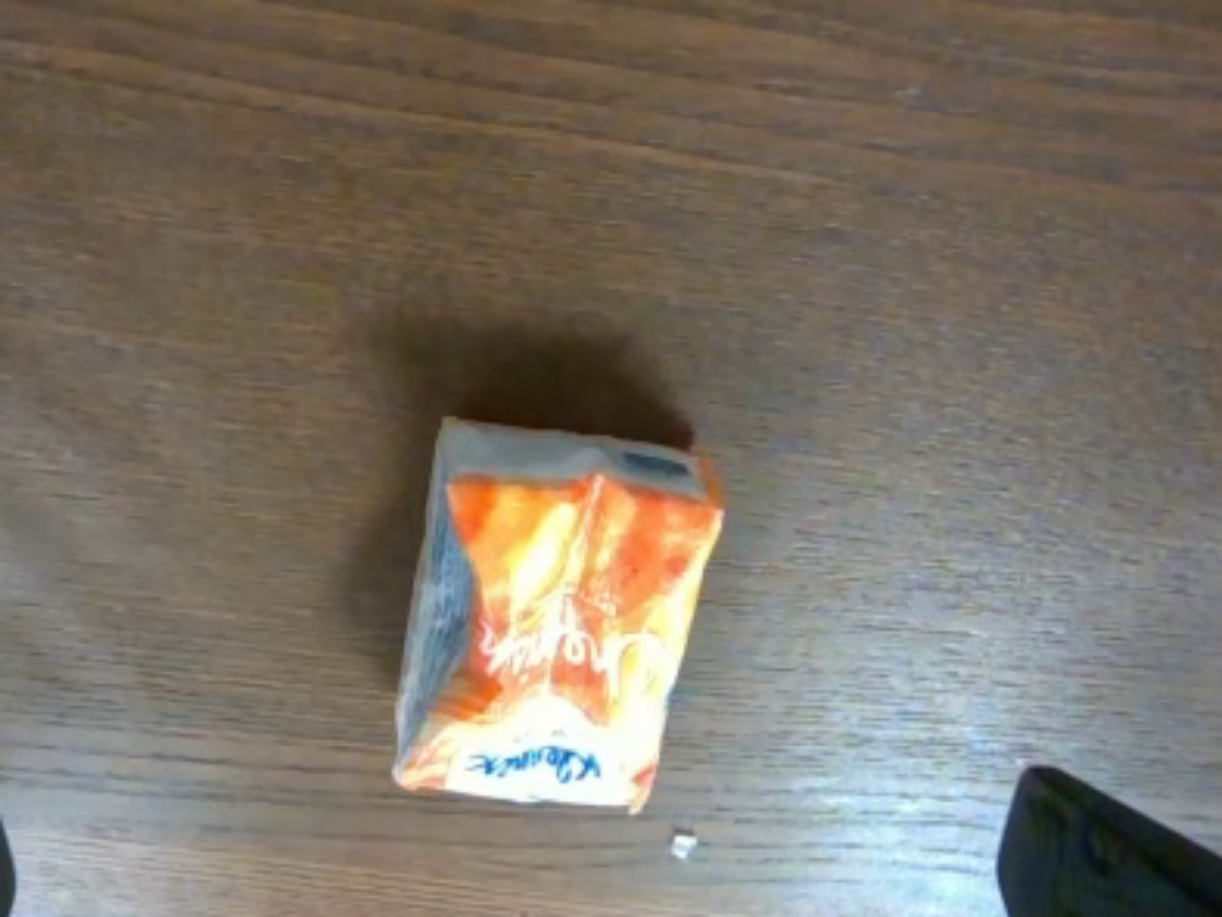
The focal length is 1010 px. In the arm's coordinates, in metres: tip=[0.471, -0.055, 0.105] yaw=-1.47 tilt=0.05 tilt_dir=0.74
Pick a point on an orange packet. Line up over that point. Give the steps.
Orange packet: at (576, 520)
Spot straight below the gripper: (525, 469)
Gap right in the picture ≈ 0.009 m
Gap up in the picture ≈ -0.008 m
Picture right, in the arm's axes = (cos(yaw), sin(yaw)) = (cos(-1.47), sin(-1.47)) = (0.101, -0.995)
Picture up, in the arm's axes = (-sin(yaw), cos(yaw)) = (0.995, 0.101)
Move = gap right × picture right + gap up × picture up = 0.009 × (0.101, -0.995) + (-0.008) × (0.995, 0.101) = (-0.007, -0.010) m
Target = tip + move = (0.471, -0.055) + (-0.007, -0.010) = (0.464, -0.065) m
Distance to move = √((-0.007)² + (-0.010)²) = 0.012 m
Lined up already (within 0.02 m)? 0.012 < 0.02, so yes
